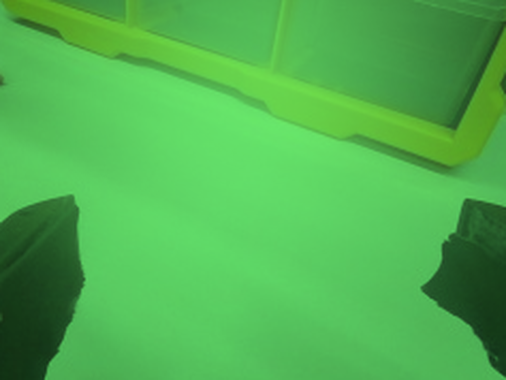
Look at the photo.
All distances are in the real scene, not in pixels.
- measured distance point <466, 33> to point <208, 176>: 15.5cm
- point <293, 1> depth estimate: 28.6cm
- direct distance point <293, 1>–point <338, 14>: 2.9cm
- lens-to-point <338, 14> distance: 27.9cm
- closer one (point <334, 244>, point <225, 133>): point <334, 244>
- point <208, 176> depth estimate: 25.5cm
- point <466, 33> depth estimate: 25.3cm
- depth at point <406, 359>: 18.0cm
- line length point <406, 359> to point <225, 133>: 16.9cm
